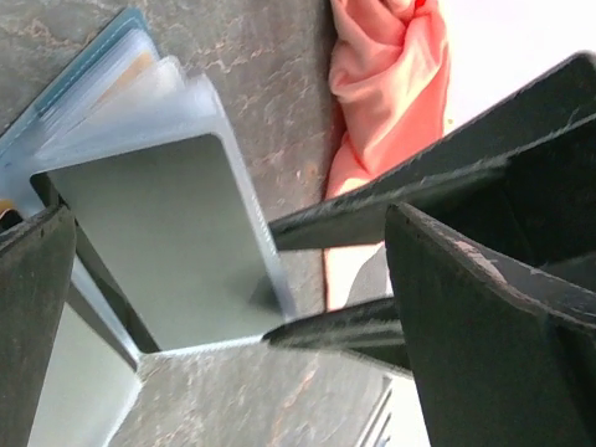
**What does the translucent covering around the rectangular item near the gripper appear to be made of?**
Clear plastic.

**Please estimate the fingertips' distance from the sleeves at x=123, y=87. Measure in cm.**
5.3cm

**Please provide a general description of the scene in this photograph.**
A gripper reaches over a mottled surface on which flat, dark rectangular items lie in translucent covers. A crumpled piece of fabric lies near the top of the view, beside a bright white area.

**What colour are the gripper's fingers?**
Black.

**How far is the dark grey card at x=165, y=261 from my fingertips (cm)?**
2.6cm

